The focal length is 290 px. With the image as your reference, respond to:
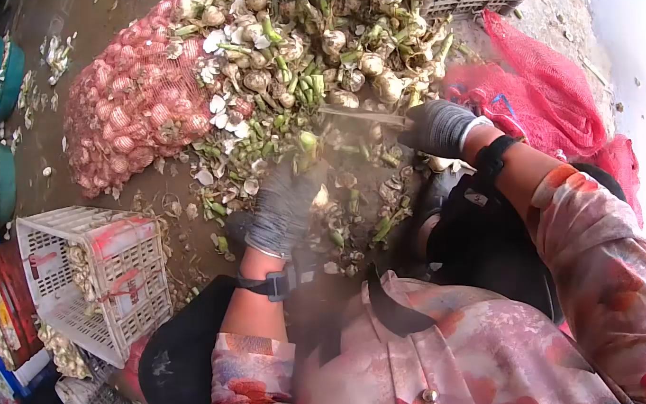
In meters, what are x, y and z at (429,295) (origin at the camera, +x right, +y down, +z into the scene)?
(0.120, 0.107, 0.303)

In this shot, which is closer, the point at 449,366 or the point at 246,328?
the point at 449,366

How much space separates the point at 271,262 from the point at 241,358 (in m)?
0.12

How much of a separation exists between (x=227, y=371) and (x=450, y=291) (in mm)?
269

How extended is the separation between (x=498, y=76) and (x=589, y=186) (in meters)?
0.42

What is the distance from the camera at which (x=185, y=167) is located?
0.70 m

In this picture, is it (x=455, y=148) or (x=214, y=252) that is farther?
(x=214, y=252)

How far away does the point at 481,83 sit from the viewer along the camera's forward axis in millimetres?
515

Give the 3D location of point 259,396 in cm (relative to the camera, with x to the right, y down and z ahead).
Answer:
(-7.5, 21.1, 26.3)

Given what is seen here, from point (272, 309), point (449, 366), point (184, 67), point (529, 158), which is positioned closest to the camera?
point (449, 366)

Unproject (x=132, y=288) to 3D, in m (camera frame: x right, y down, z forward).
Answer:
(-0.499, 0.217, 0.615)

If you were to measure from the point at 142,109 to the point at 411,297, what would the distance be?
621 millimetres

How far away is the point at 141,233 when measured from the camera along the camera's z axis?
66.1 centimetres

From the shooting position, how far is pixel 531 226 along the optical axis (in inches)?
10.18

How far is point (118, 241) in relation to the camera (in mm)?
588

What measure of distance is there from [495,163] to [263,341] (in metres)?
0.34

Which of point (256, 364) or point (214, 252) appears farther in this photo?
point (214, 252)

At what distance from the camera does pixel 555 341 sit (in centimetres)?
14.7

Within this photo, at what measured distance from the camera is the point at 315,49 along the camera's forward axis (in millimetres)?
555

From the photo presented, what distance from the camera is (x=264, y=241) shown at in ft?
1.09

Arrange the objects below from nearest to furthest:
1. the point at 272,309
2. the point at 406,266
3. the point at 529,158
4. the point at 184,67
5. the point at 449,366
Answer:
the point at 449,366 < the point at 529,158 < the point at 272,309 < the point at 184,67 < the point at 406,266

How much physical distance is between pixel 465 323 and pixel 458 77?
54.8 cm

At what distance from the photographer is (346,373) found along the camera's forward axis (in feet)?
0.69
